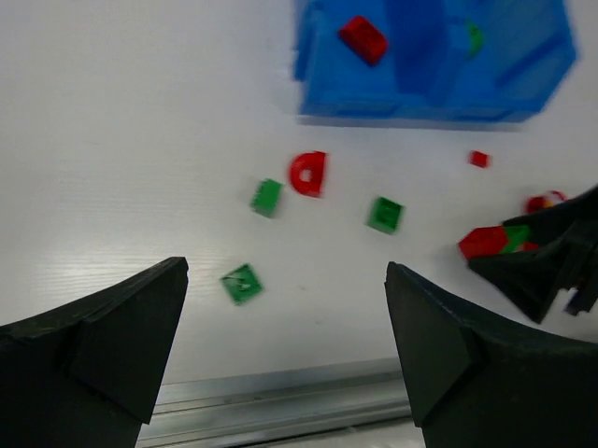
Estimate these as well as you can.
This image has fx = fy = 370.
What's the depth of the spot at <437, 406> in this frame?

Around 93 mm

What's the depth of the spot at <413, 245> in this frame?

Around 434 mm

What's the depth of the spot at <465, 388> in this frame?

Around 78 mm

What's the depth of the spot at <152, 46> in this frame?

Around 407 mm

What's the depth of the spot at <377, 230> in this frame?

Around 426 mm

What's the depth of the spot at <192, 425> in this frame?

Around 348 mm

